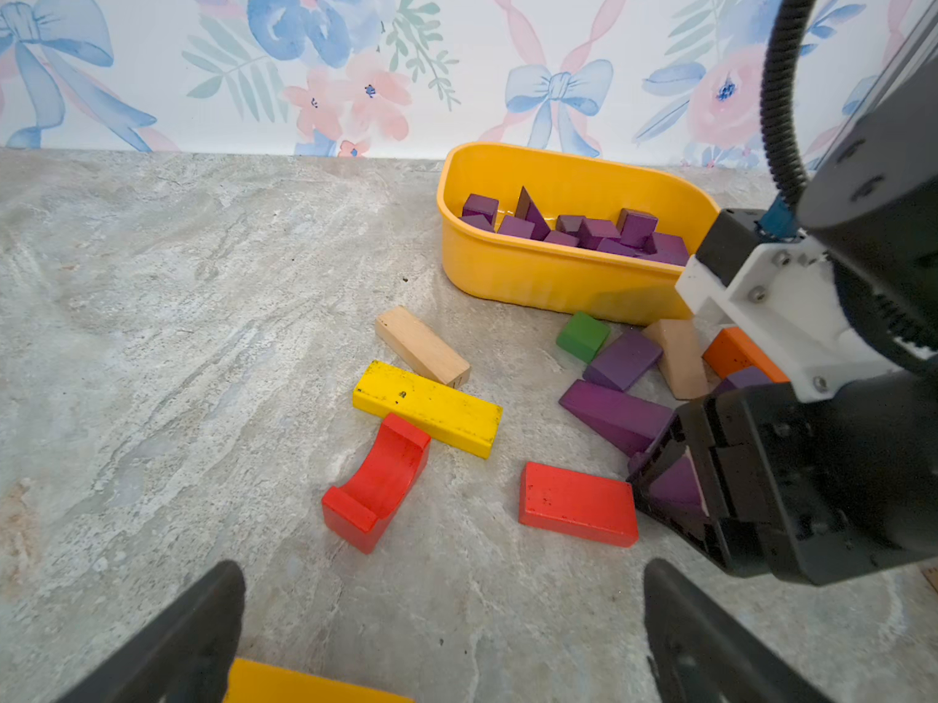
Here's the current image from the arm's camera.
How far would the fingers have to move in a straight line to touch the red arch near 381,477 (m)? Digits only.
0.132
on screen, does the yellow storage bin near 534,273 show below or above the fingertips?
above
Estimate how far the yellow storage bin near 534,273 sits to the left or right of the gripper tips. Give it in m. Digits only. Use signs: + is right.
0.067
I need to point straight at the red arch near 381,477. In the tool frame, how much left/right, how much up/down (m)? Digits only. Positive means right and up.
-0.034, -0.073
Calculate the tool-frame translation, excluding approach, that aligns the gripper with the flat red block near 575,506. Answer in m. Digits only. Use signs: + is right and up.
0.069, -0.086
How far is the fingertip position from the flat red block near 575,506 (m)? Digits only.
0.147
